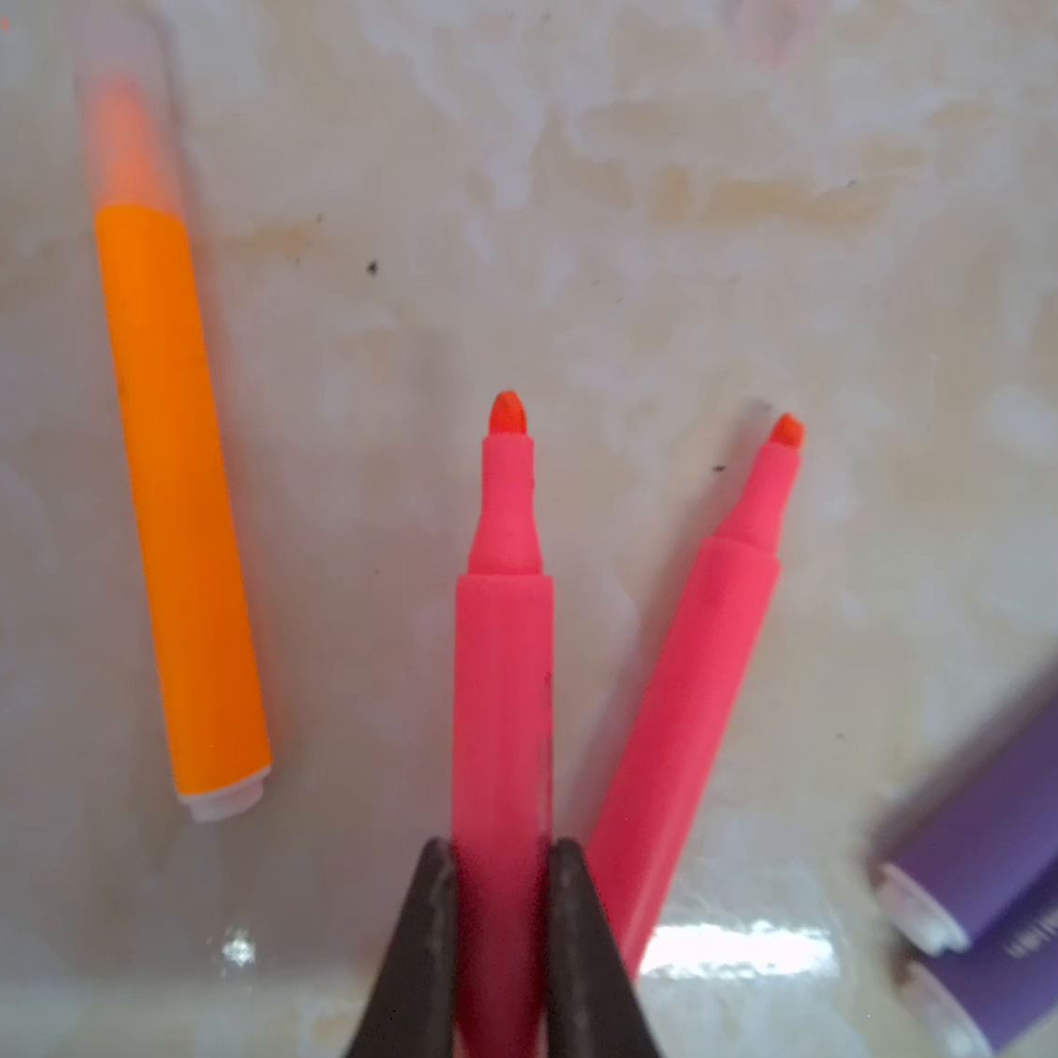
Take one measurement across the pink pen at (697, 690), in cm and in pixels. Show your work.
Real size ≈ 1.4 cm
Opposite edges: (652, 675), (732, 703)
Apparent size = √((732 − 652)² + (703 − 675)²) = 85 px
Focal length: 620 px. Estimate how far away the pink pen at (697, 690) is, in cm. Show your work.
Depth = focal length × real size / apparent size = 620 × 1.4 / 85 = 10.2 cm
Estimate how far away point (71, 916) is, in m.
0.111
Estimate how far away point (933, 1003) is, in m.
0.113
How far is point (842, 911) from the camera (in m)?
0.122
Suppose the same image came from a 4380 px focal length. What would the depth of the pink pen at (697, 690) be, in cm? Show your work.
Depth = focal length × real size / apparent size = 4380 × 1.4 / 85 = 72.1 cm
